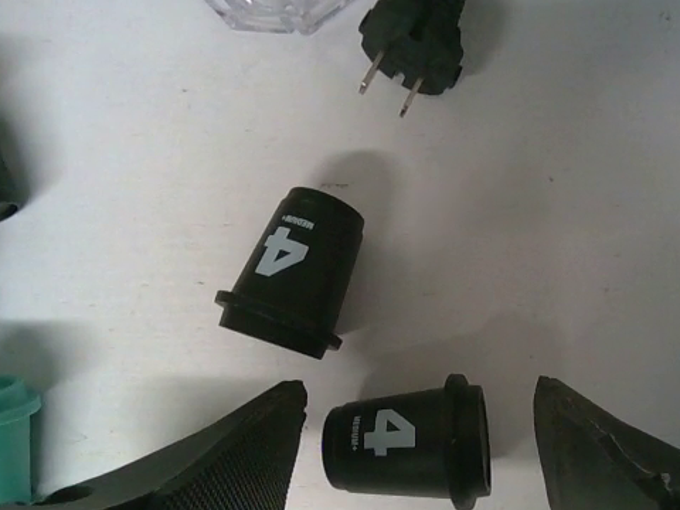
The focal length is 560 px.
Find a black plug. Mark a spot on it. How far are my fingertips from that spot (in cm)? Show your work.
Where the fingertips would meet: at (397, 396), depth: about 14.9 cm
Black plug: at (410, 31), depth: about 15.0 cm
Ahead = object depth - fingertip depth = 15.0 - 14.9 = 0.1 cm
Right of the fingertips: about 0.3 cm
Down from the fingertips: about -9.8 cm
Total distance = sqrt(ahead^2 + right^2 + down^2) = sqrt(0.1^2 + 0.3^2 + (-9.8)^2) = 9.8 cm
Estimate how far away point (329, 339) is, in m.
0.148
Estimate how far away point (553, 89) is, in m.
0.170
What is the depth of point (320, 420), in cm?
17.4
